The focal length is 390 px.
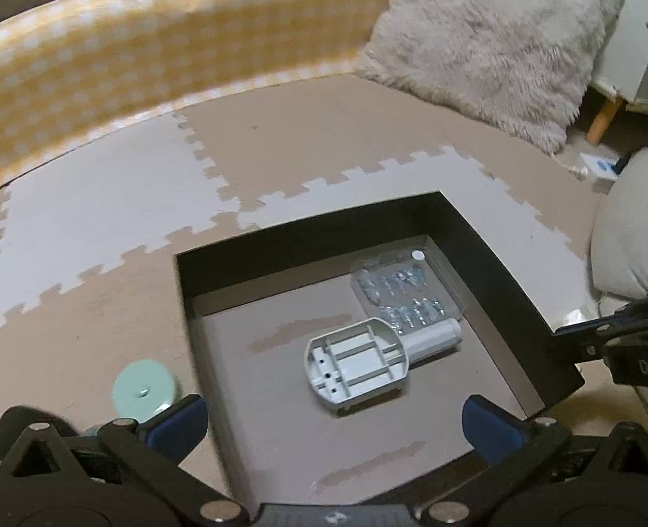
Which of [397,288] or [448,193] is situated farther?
[448,193]

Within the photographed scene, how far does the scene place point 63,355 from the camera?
0.257 metres

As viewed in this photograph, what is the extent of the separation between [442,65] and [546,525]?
592 mm

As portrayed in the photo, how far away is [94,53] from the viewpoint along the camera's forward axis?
1.276ft

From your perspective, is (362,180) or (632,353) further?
(362,180)

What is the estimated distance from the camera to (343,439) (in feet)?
0.728

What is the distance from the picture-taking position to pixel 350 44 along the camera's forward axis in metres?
0.602

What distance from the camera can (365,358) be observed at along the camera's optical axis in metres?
0.244

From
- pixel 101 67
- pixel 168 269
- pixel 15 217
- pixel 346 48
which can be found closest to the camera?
pixel 168 269

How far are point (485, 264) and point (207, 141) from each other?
371 mm

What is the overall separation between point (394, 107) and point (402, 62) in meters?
0.091

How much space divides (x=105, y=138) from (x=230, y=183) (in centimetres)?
26.8

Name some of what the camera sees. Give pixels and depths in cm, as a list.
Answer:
- black open box (314,240): 27.4 cm
- yellow checked bumper (128,59): 42.9 cm
- mint green disc (144,388): 23.0 cm
- white cylinder (436,340): 24.9 cm

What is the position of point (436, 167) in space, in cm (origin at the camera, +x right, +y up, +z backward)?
(13.1, 11.6, -43.4)

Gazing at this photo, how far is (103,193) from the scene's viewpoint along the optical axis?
40.0 cm

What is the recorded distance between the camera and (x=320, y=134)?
47.4cm

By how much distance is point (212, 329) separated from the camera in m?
0.273

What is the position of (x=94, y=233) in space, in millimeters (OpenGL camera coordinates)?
(-238, 37, -352)
